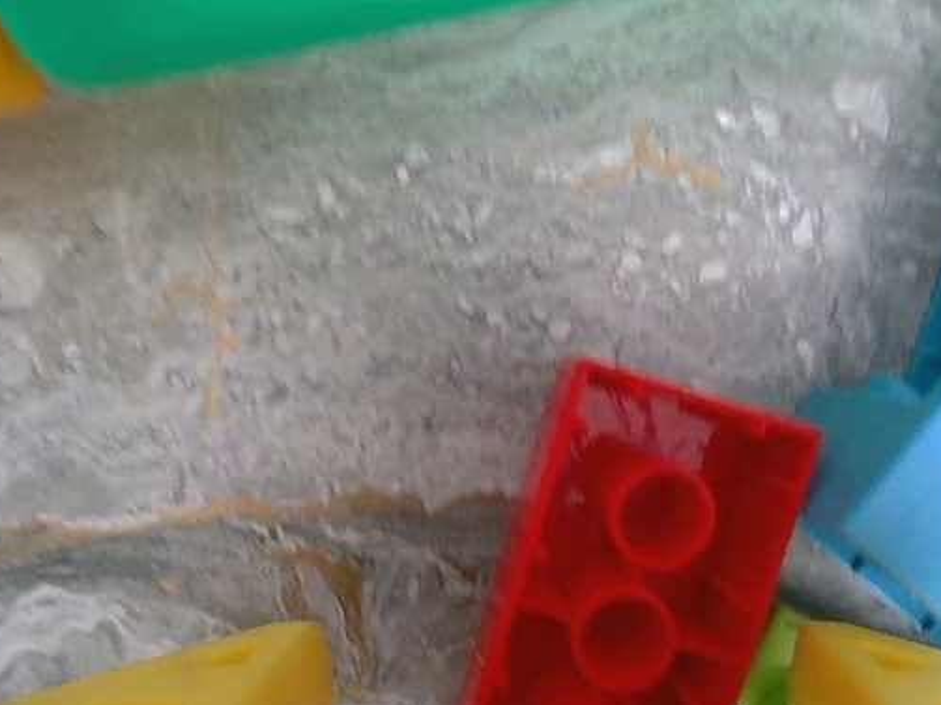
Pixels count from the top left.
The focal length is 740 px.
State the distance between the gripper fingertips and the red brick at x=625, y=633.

9 millimeters.

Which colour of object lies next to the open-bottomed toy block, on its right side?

A blue object lies to the right of the block.

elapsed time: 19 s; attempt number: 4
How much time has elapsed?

19 s

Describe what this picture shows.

A close-up from a gripper camera shows a red toy brick lying with its hollow underside up on a grey stone-patterned surface, with blue, green and yellow plastic things around the edges.

